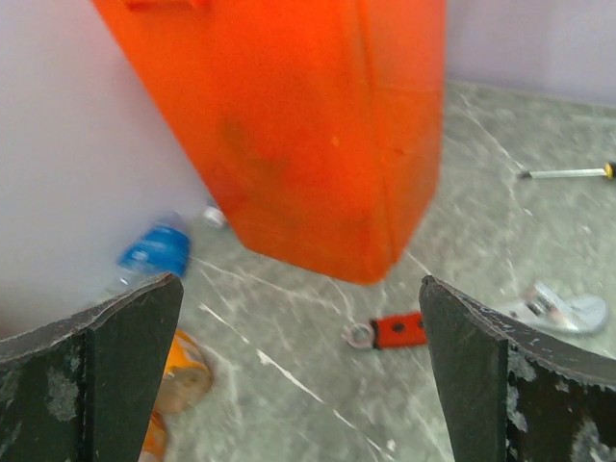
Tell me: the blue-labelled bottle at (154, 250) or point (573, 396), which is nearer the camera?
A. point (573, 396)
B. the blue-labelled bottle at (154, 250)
A
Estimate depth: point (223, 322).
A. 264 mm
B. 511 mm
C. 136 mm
B
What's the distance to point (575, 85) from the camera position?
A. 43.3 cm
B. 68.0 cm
B
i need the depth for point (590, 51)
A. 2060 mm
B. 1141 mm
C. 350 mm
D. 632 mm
D
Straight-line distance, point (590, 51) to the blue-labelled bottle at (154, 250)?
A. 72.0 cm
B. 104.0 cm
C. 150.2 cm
A
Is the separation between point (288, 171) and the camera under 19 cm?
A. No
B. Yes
A
